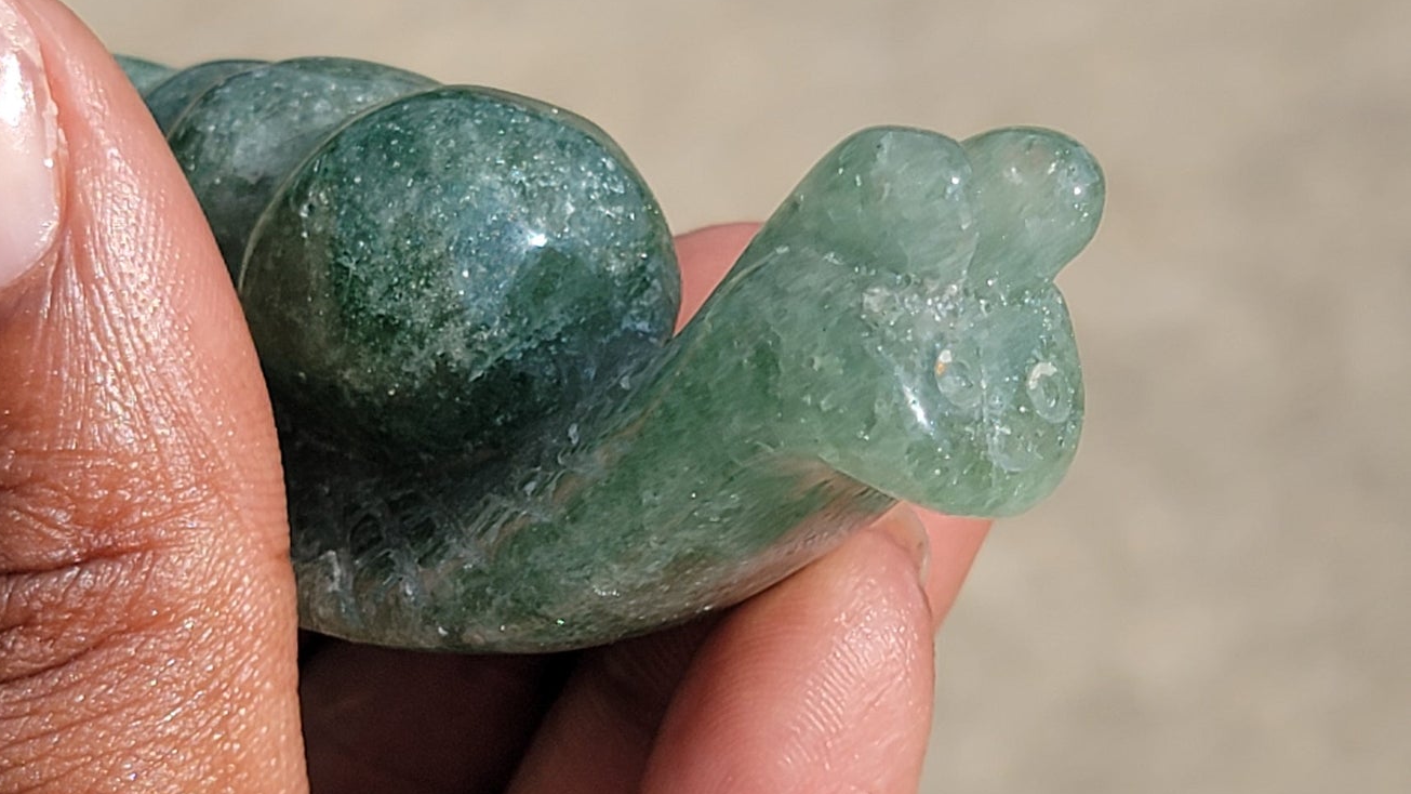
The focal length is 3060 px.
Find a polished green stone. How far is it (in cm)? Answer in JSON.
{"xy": [578, 369], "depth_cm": 16.3}
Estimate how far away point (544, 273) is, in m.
0.159
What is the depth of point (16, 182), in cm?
14.0
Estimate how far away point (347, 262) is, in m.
0.159
